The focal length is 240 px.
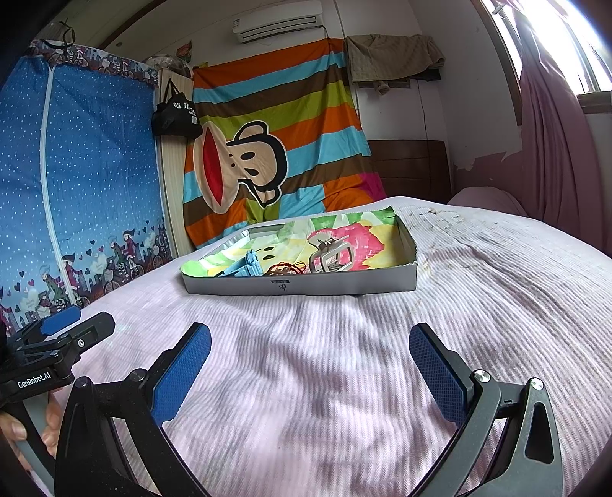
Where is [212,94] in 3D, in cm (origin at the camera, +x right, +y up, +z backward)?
(-73.1, 125.8, -138.1)

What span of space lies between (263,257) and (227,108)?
1.59 m

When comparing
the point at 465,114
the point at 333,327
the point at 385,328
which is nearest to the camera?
the point at 385,328

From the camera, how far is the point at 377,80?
130.8cm

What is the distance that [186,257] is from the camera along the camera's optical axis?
44.5 cm

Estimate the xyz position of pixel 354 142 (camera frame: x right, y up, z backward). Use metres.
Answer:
(0.314, 0.781, -1.433)

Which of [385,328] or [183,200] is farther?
[183,200]

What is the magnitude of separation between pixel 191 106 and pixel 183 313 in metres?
1.48

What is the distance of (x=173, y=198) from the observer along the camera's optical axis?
128.8cm

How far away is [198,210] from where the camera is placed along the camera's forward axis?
1388 mm

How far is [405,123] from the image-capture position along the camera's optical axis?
1441mm

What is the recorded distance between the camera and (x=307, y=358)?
0.19 m

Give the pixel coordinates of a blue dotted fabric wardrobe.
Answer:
[77, 183]

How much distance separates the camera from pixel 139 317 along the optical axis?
24.4 centimetres

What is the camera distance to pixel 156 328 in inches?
9.14

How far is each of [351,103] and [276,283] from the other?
5.495 ft

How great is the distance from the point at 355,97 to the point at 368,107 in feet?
0.44

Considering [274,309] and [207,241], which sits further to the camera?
[207,241]

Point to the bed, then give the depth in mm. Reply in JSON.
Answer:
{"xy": [478, 306], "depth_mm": 179}
